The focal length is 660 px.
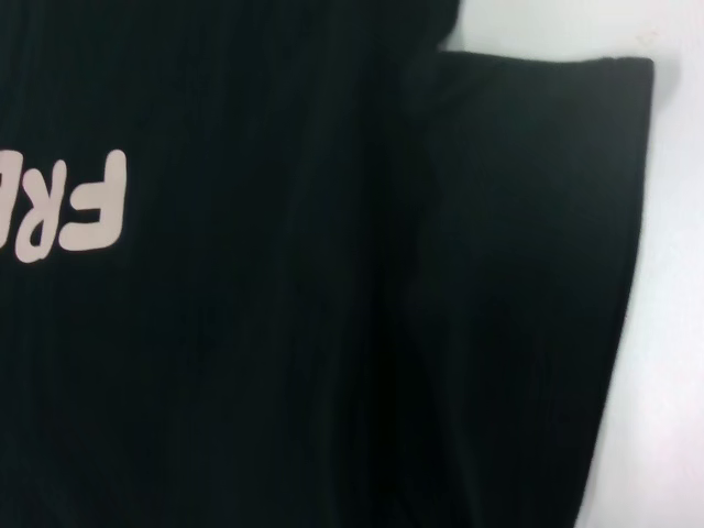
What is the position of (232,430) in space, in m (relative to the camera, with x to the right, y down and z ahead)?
(-0.049, 0.064, 0.259)

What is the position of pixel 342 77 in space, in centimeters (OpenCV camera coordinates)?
(-0.6, -7.5, 26.5)

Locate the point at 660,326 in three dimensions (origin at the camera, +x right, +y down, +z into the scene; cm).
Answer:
(9.1, 1.8, 20.2)

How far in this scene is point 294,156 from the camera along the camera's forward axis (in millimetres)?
268

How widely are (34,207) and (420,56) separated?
0.680ft

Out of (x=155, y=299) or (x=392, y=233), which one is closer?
(x=392, y=233)

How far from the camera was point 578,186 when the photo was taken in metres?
0.22

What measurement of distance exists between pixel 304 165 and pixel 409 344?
0.09m

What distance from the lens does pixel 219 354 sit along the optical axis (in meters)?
0.27

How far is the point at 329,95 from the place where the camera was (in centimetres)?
26.6

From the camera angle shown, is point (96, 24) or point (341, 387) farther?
point (96, 24)

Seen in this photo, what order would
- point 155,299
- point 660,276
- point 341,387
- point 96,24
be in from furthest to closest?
1. point 96,24
2. point 155,299
3. point 341,387
4. point 660,276

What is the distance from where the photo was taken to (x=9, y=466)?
0.31m

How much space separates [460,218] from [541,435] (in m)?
0.08

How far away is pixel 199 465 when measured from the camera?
26.3cm

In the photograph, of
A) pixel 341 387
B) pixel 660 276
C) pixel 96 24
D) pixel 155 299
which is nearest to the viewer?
pixel 660 276

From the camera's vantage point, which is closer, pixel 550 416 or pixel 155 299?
pixel 550 416

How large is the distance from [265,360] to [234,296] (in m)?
0.03

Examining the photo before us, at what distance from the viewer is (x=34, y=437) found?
1.002 feet

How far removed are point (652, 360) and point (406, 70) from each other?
0.13 metres

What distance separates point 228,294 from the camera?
27.1cm

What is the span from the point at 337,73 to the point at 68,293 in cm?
16.1

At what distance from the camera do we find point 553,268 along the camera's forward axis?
21.7 centimetres
